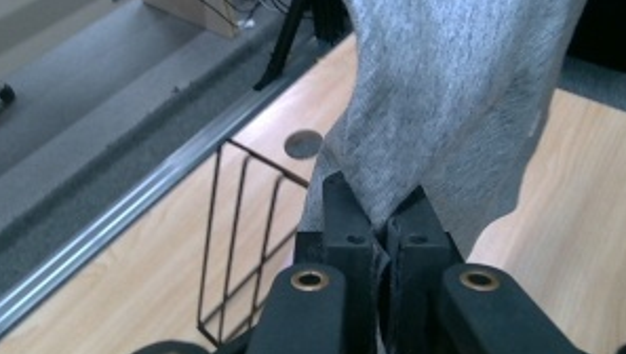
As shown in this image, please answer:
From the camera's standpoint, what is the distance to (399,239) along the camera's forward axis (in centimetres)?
8.5

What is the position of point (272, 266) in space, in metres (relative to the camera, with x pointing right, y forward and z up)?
(-0.040, 0.461, -0.090)

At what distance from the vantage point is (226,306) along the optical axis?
43.9 centimetres

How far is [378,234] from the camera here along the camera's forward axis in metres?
0.094

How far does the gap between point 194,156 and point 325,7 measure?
2.205 feet

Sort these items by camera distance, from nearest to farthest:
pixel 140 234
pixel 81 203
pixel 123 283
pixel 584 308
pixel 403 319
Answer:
pixel 403 319
pixel 584 308
pixel 123 283
pixel 140 234
pixel 81 203

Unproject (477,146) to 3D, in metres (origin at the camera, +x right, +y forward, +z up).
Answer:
(0.049, 0.136, 0.009)

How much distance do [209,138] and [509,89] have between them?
135.0cm

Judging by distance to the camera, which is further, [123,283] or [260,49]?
[260,49]

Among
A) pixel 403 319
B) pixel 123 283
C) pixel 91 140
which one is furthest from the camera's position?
pixel 91 140

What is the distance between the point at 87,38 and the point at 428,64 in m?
2.061

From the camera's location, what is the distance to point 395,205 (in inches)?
3.82

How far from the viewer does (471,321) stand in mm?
63

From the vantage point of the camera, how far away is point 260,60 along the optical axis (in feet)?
5.378

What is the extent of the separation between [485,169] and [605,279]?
0.352 meters

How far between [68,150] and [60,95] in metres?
0.301

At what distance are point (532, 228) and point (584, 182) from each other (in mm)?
88

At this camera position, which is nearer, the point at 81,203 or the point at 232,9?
the point at 81,203

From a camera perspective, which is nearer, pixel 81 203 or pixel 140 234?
pixel 140 234

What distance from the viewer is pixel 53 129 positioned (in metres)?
1.532

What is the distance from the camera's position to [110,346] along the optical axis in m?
0.430

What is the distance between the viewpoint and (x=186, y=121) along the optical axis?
1482 mm

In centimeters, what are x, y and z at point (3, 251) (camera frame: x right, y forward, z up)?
(-83.9, 124.3, -20.3)
